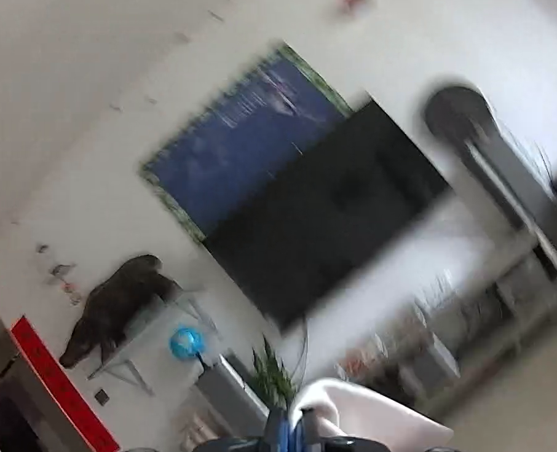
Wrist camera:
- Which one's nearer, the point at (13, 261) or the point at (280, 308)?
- The point at (280, 308)
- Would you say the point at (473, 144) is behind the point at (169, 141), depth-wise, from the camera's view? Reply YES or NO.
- NO
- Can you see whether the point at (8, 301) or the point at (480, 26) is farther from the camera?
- The point at (8, 301)
